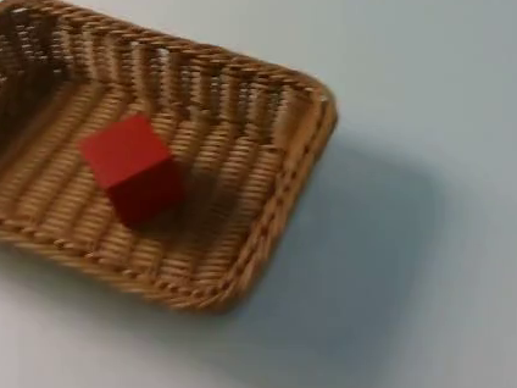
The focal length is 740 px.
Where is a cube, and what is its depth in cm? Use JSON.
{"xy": [131, 165], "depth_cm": 50.5}
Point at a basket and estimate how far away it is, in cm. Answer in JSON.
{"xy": [283, 176], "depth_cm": 48.9}
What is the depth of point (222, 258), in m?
0.513
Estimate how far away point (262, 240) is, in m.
0.463
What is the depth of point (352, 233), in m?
0.528
